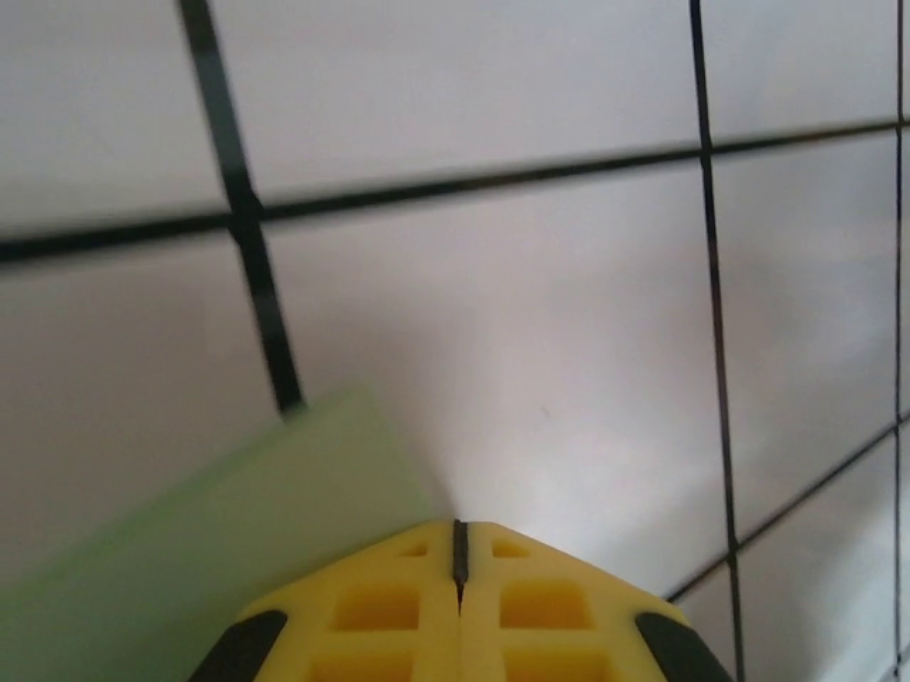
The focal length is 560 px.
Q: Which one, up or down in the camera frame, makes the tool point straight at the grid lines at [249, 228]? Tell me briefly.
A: Head up to aim at the grid lines at [249, 228].
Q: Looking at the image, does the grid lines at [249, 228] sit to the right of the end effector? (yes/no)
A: No.
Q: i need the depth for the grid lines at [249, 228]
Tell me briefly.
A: Roughly 0.074 metres.
